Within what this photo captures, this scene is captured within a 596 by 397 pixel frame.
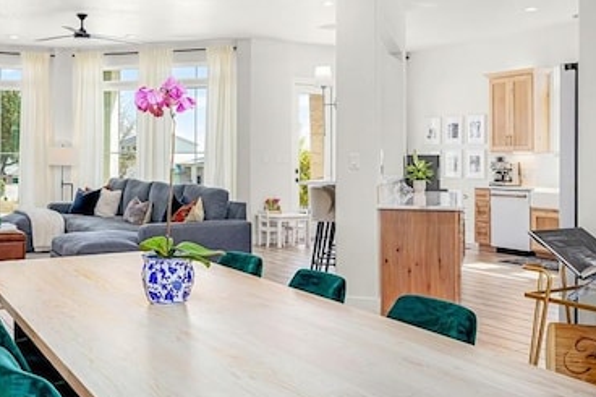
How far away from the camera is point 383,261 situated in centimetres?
538

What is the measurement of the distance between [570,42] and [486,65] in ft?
4.33

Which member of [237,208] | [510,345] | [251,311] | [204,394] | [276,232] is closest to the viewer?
[204,394]

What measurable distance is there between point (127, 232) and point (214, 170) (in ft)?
9.32

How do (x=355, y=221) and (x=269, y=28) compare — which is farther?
(x=269, y=28)

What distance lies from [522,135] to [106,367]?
27.1 feet

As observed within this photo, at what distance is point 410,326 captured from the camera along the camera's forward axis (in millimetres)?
2002

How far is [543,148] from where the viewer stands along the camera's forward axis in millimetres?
8796

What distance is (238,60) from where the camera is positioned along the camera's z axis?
958cm

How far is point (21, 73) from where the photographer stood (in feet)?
32.8

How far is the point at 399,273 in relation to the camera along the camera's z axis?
5.31 meters

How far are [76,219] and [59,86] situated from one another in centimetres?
289

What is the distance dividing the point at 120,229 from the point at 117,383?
21.1 feet

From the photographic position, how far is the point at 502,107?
928 cm

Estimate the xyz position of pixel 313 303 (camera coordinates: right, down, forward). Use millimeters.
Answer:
(46, 346, 2234)

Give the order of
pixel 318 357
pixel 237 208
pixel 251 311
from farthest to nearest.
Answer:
pixel 237 208, pixel 251 311, pixel 318 357

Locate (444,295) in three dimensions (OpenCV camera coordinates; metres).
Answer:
(1.07, 0.71, 5.14)

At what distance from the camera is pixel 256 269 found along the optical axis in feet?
9.93

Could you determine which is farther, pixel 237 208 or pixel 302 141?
pixel 302 141

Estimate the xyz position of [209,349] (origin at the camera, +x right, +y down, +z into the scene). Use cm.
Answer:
(-22, 38, 167)

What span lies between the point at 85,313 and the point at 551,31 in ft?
27.1

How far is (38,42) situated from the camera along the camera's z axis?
9708 mm

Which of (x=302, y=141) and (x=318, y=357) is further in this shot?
(x=302, y=141)
